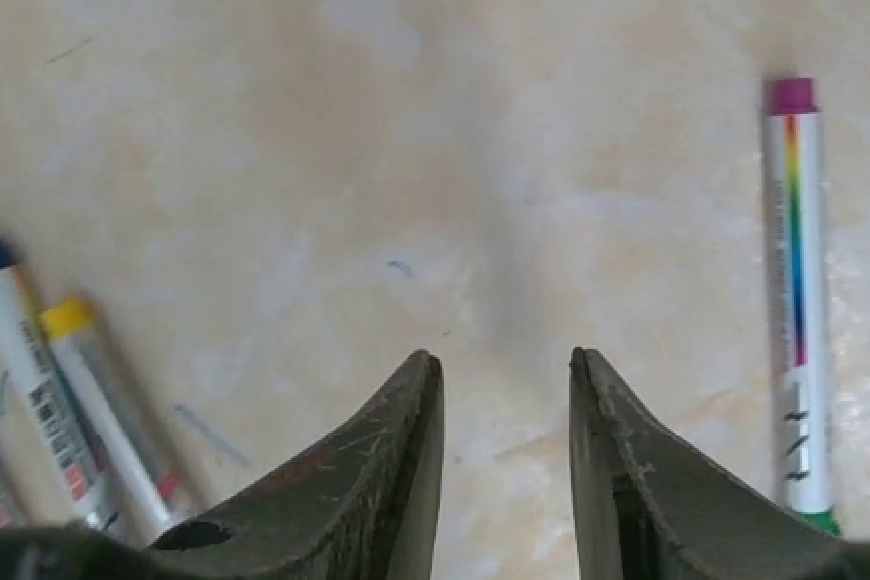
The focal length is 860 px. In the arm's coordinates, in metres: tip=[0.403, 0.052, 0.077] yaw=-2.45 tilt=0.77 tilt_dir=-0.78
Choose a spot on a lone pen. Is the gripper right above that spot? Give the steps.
Lone pen: at (795, 288)
Where the gripper would land: (532, 310)
Gap right in the picture ≈ 0.060 m
Gap up in the picture ≈ 0.008 m
Picture right, in the arm's axes = (cos(yaw), sin(yaw)) = (cos(-2.45), sin(-2.45)) = (-0.770, -0.638)
Picture up, in the arm's axes = (-sin(yaw), cos(yaw)) = (0.638, -0.770)
Move = gap right * picture right + gap up * picture up = 0.060 * (-0.770, -0.638) + 0.008 * (0.638, -0.770) = (-0.041, -0.044) m
Goal = tip + move = (0.403, 0.052) + (-0.041, -0.044) = (0.362, 0.008) m
Length of the move = sqrt((-0.041)^2 + (-0.044)^2) = 0.060 m
Lined up (within 0.02 m)? 0.060 >= 0.02, so no
